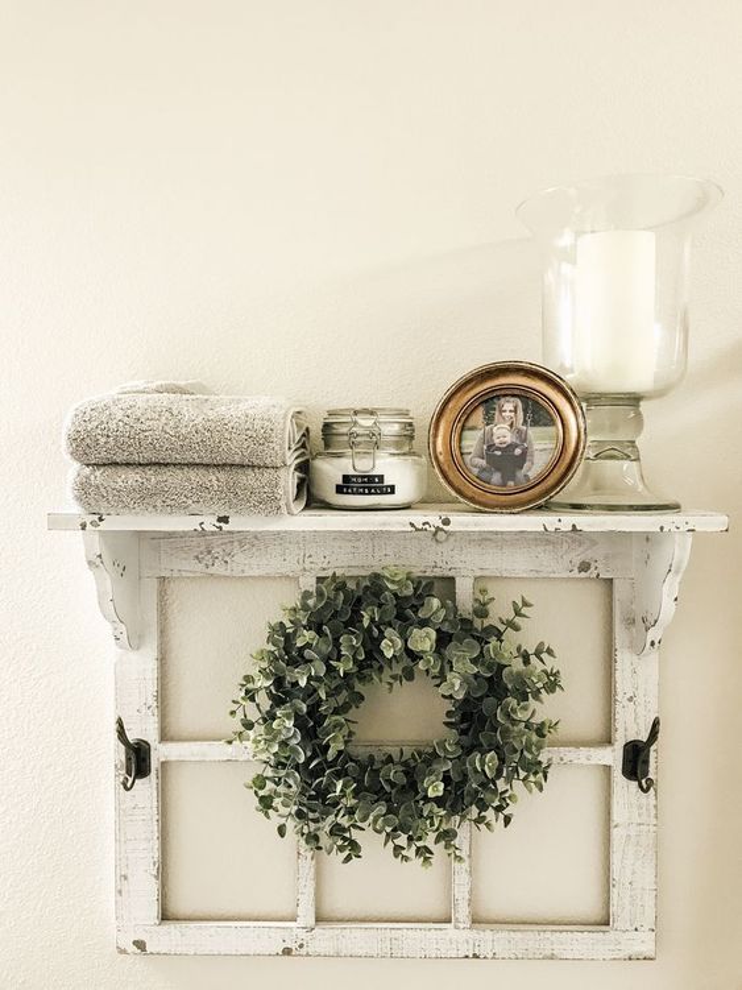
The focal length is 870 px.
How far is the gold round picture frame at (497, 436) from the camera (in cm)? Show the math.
Edges: (428, 436), (587, 437)
Physical size ≈ 17.0 cm
Apparent size = √((587 - 428)² + (437 - 436)²) = 159 px
Depth = focal length × physical size / apparent size = 870 × 17.0 / 159 = 93.0 cm
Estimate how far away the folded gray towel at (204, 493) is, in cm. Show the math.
Edges: (71, 491), (308, 488)
Physical size ≈ 24.0 cm
Apparent size = √((308 - 71)² + (491 - 488)²) = 237 px
Depth = focal length × physical size / apparent size = 870 × 24.0 / 237 = 88.1 cm
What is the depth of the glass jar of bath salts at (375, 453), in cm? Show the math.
Edges: (309, 466), (427, 466)
Physical size ≈ 13.0 cm
Apparent size = 427 - 309 = 118 px
Depth = focal length × physical size / apparent size = 870 × 13.0 / 118 = 95.8 cm
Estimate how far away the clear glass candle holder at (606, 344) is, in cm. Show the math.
Edges: (619, 177), (619, 511)
Physical size ≈ 35.8 cm
Apparent size = 511 - 177 = 334 px
Depth = focal length × physical size / apparent size = 870 × 35.8 / 334 = 93.3 cm
